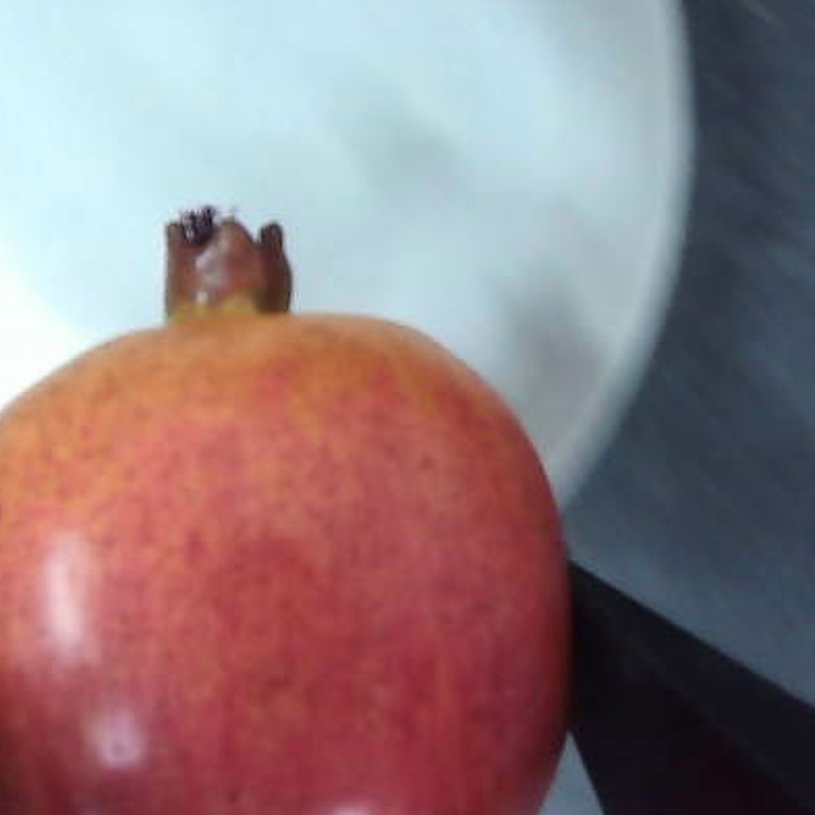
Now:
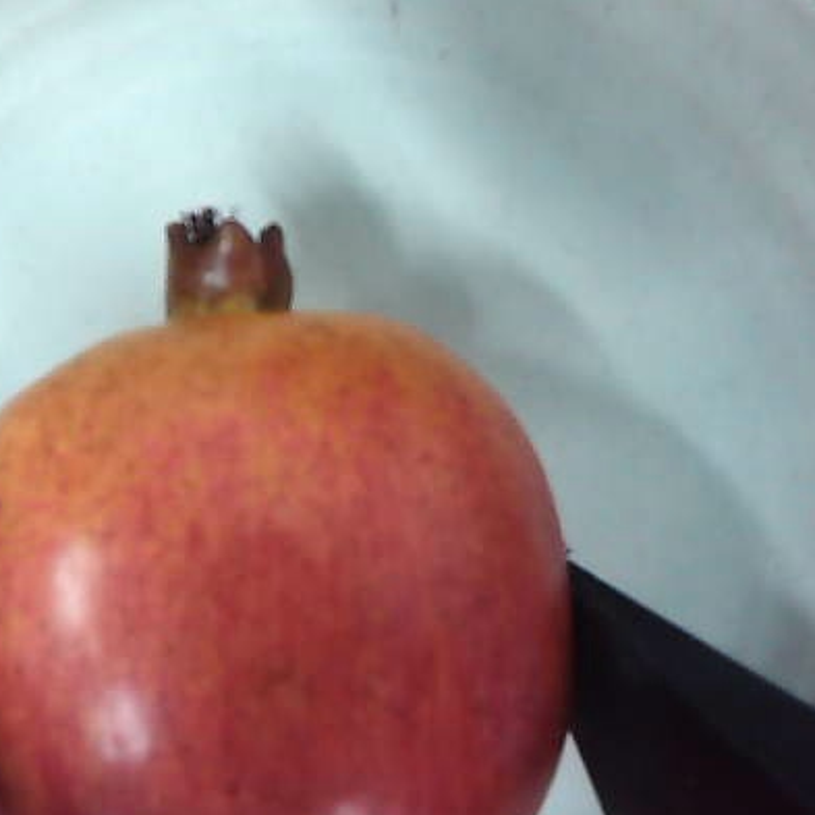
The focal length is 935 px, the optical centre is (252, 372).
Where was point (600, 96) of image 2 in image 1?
out of view
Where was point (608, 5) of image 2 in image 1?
out of view
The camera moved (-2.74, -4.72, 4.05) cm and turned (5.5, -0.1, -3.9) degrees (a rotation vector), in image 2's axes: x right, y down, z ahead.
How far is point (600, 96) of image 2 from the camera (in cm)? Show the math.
Same point in image 1: out of view, so can't triangulate
Depth: about 14.7 cm
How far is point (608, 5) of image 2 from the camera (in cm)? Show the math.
Same point in image 1: out of view, so can't triangulate
Depth: about 14.4 cm
